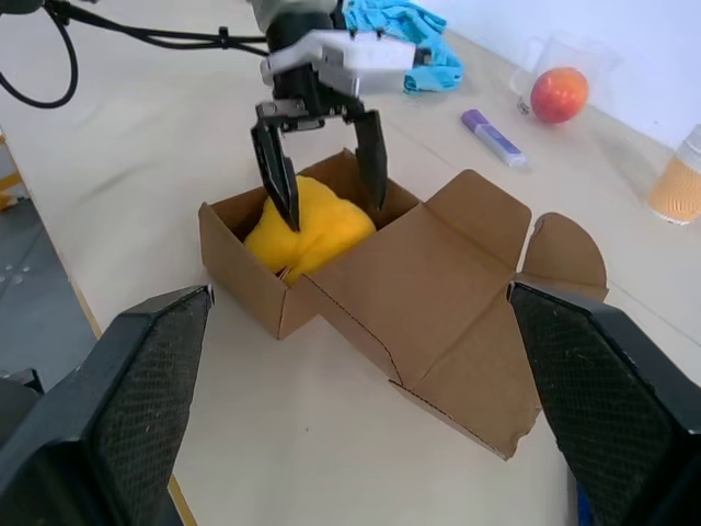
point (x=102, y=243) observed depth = 33.0 cm.
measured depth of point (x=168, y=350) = 7.5 cm.
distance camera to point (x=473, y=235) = 32.8 cm.
